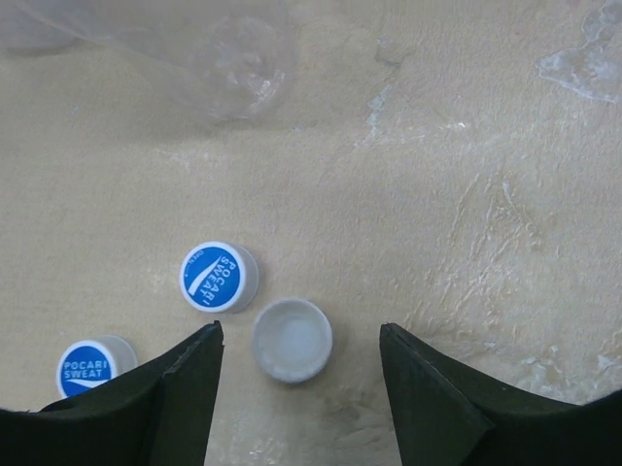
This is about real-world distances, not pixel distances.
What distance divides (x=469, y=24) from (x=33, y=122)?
0.217 meters

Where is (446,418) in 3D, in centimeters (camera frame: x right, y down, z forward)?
(2.6, 3.6, 8.0)

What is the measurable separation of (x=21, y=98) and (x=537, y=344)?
271mm

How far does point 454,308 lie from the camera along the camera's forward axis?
0.537 feet

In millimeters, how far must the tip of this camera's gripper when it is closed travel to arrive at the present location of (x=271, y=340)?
31

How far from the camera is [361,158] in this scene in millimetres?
180

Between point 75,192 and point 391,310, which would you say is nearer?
point 391,310

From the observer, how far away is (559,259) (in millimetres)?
159

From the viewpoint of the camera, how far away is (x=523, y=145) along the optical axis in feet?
0.551

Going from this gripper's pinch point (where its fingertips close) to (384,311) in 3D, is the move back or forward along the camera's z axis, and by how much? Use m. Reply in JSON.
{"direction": "forward", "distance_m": 0.023}

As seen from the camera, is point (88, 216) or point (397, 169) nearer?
point (397, 169)

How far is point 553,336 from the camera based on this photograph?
156 mm

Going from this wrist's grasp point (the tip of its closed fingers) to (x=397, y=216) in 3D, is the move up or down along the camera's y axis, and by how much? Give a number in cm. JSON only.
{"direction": "up", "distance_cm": 4.5}

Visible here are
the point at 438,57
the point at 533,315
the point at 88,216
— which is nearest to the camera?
the point at 533,315

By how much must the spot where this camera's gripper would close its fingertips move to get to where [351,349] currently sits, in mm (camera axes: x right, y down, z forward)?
(20, 9, 23)

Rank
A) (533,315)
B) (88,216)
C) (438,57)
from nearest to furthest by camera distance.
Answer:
1. (533,315)
2. (438,57)
3. (88,216)

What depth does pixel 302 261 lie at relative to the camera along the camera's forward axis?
178mm

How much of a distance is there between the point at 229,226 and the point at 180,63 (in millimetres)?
86

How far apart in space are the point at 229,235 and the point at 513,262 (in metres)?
0.117

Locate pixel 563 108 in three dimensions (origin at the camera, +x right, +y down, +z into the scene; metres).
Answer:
(0.100, -0.049, 0.167)

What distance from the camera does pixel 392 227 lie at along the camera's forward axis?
0.173 metres

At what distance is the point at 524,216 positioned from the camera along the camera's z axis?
16.4 cm

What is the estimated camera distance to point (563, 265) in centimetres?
15.9

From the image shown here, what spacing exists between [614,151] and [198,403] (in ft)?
0.566

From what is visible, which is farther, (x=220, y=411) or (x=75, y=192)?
(x=75, y=192)

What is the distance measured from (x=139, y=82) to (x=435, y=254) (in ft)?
0.534

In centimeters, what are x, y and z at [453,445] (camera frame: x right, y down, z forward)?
(2.6, 3.9, 7.7)
